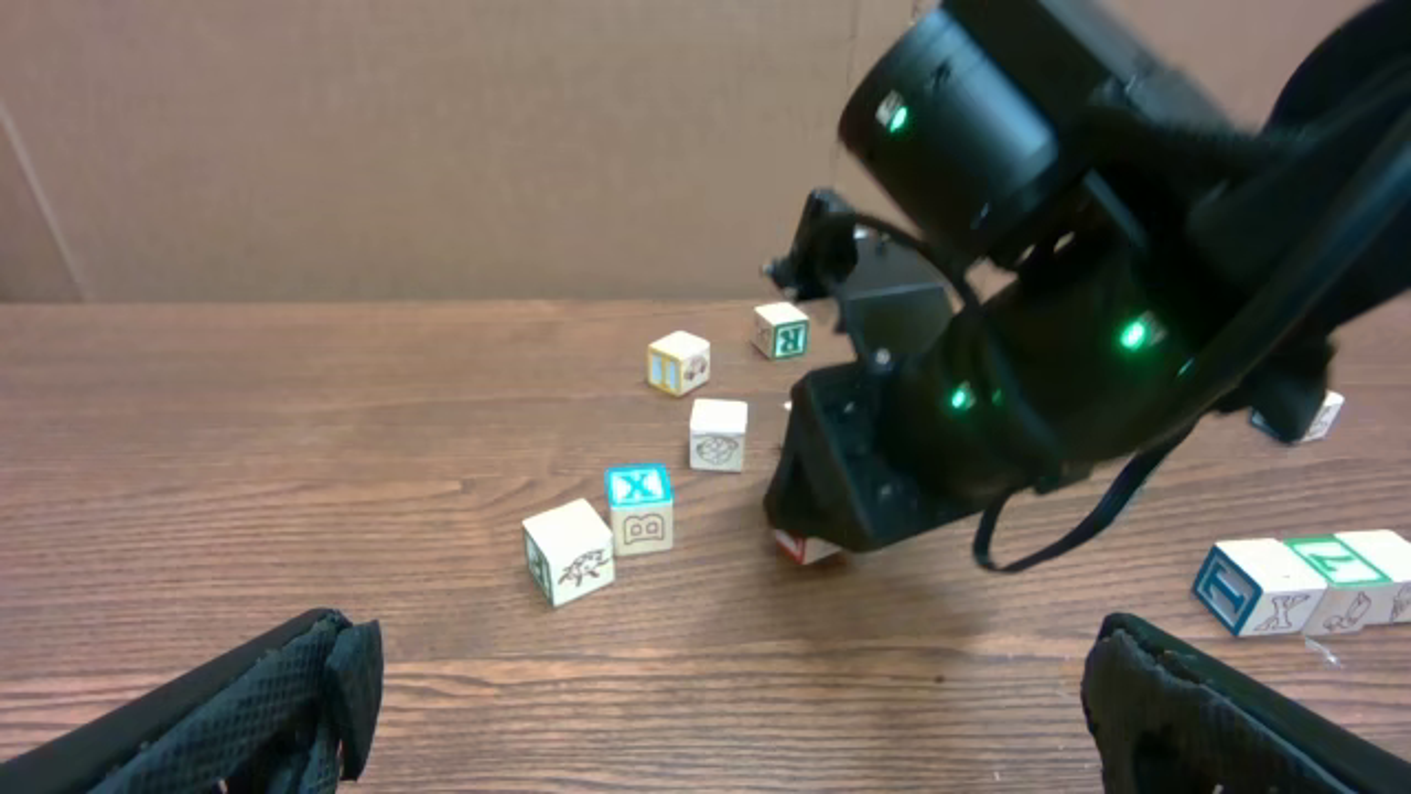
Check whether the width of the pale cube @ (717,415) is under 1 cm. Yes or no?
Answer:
No.
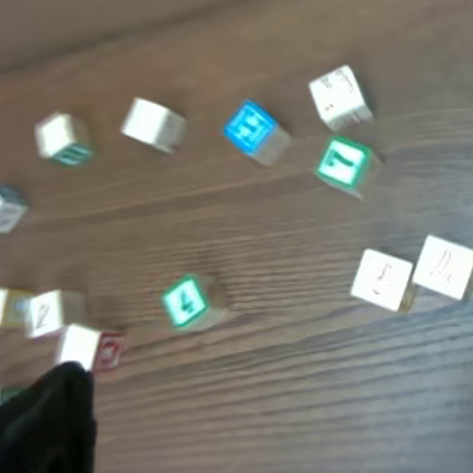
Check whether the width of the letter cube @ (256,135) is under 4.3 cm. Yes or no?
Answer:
Yes.
